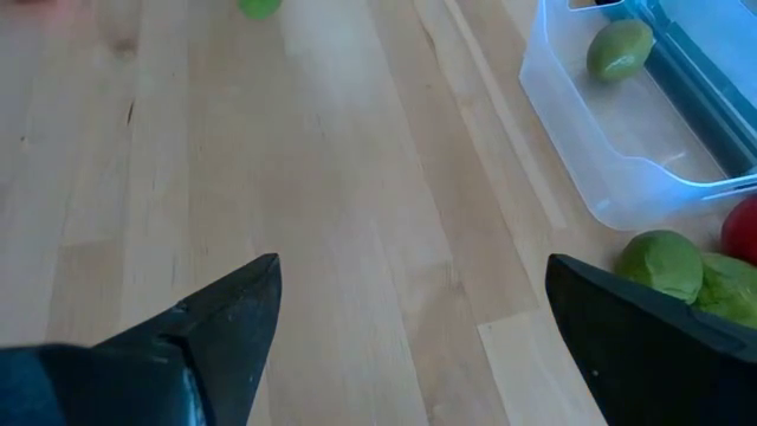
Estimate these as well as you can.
<question>Between the green fruit at 621,43 and the red tomato at 735,238, which would min() with key set to pixel x return, the red tomato at 735,238 or the green fruit at 621,43?</question>
<answer>the green fruit</answer>
<question>After turning the picture upside down, would the green fruit at 621,43 end up nearer the bottom edge than the red tomato at 735,238?</question>
<answer>yes</answer>
<question>Which side should I shove the green fruit at 621,43 from, left or right, so it slides out of the frame across the closer side edge?</question>
<answer>left</answer>
<question>Quick one, camera's view: which side of the red tomato at 735,238 is farther from the gripper, left or right?</question>
<answer>right</answer>
